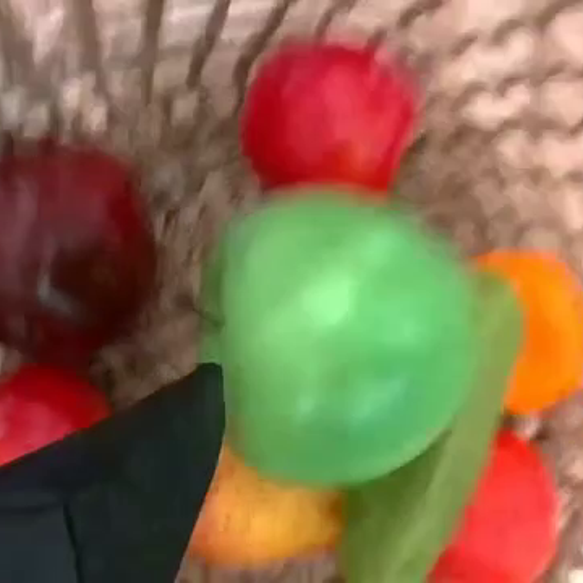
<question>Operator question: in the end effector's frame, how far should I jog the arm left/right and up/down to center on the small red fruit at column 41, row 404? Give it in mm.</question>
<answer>Go 134 mm to the left and 52 mm down.</answer>
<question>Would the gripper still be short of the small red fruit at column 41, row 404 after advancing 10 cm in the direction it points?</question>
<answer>No</answer>
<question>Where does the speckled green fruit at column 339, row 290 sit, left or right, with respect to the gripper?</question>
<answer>Left, I think.</answer>
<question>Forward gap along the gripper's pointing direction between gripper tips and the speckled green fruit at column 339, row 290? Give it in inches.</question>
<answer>Looks like 1.1 in.</answer>
